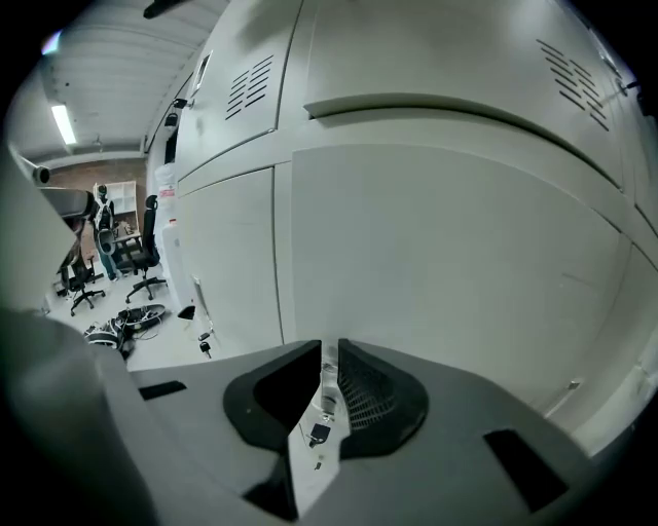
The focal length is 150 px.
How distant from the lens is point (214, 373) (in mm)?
53

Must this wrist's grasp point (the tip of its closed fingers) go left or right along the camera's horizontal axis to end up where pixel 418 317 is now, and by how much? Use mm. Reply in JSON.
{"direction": "right", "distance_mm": 71}

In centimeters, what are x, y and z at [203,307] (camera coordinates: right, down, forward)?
(-26.2, 8.6, 26.8)

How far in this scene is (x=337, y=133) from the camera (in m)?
0.07

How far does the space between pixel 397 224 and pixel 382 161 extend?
3.5cm

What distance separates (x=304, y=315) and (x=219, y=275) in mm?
146

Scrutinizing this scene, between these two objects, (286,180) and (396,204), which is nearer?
(396,204)

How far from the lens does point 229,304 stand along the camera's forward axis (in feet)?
0.65

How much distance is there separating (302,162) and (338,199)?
0.04m

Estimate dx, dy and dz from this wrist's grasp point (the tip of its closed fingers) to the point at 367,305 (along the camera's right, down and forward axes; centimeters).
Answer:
(3.5, -2.4, 0.5)

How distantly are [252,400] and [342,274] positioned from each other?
0.300 ft

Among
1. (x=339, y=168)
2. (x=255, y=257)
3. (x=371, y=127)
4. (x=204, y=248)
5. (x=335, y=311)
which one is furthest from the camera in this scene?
(x=204, y=248)

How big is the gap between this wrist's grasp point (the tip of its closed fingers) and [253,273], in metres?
0.10

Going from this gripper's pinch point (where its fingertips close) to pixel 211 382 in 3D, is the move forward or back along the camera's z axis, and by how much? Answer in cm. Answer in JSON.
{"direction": "back", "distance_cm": 6.1}

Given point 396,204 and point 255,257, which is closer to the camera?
point 396,204

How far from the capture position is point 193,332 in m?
0.87

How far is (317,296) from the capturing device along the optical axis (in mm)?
125

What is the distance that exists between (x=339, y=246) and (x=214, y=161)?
0.16 metres

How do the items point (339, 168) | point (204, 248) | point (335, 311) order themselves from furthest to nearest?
point (204, 248)
point (335, 311)
point (339, 168)

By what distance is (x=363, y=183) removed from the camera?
0.264 feet

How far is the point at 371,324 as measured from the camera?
11.3 centimetres

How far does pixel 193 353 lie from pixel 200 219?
3.902 ft

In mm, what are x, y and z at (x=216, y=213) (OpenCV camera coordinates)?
(-129, -61, 151)

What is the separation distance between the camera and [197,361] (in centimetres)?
75.0

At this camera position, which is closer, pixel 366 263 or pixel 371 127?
pixel 371 127

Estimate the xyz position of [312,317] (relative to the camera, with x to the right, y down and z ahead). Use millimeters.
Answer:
(-14, 43, 126)

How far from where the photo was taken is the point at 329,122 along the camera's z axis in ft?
0.24
